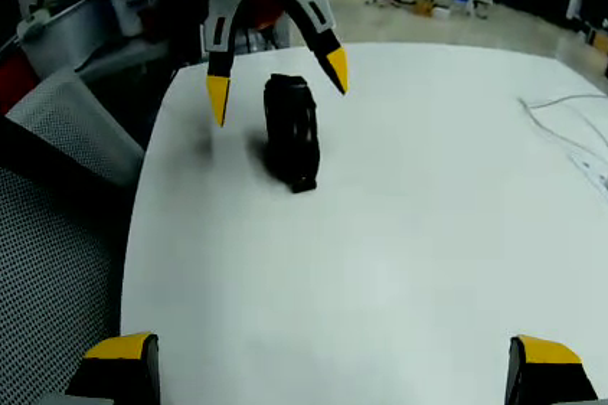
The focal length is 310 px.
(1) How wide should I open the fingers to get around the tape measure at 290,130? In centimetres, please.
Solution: Close to 4.9 centimetres.
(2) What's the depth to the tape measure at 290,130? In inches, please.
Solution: About 10.8 inches.
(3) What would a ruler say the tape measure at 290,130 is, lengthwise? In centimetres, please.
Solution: 11.4 centimetres or so.
